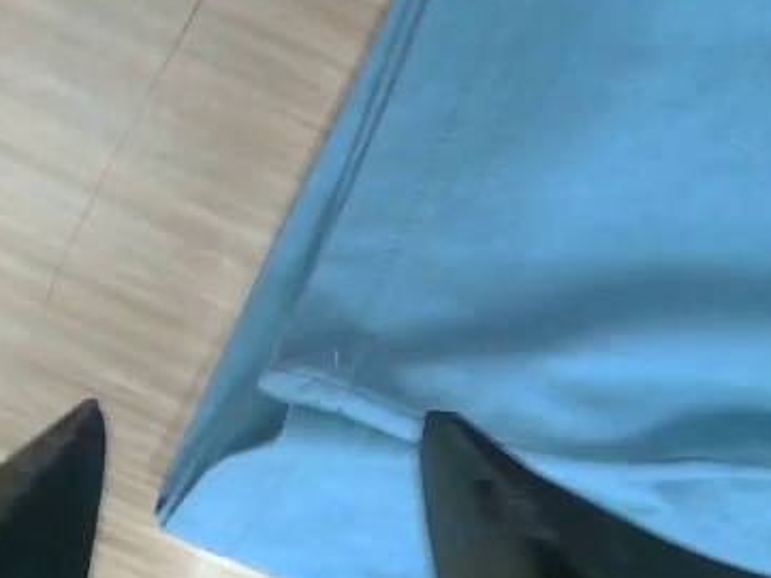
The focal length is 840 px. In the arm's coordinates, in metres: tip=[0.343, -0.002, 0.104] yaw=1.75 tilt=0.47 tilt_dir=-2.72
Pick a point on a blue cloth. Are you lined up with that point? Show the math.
Blue cloth: at (631, 212)
Spot straight below the gripper: (311, 257)
Error right in the image ≈ 0.081 m
Error up in the image ≈ 0.018 m
Image right, in the arm's axes = (cos(yaw), sin(yaw)) = (cos(1.75), sin(1.75)) = (-0.178, 0.984)
Image up, in the arm's axes = (-sin(yaw), cos(yaw)) = (-0.984, -0.178)
Move = error right × image right + error up × image up = 0.081 × (-0.178, 0.984) + 0.018 × (-0.984, -0.178) = (-0.032, 0.076) m
Goal = tip + move = (0.343, -0.002) + (-0.032, 0.076) = (0.311, 0.074) m
Distance to move = √((-0.032)² + 0.076²) = 0.082 m
Lined up (within 0.02 m)? 0.082 ≥ 0.02, so no
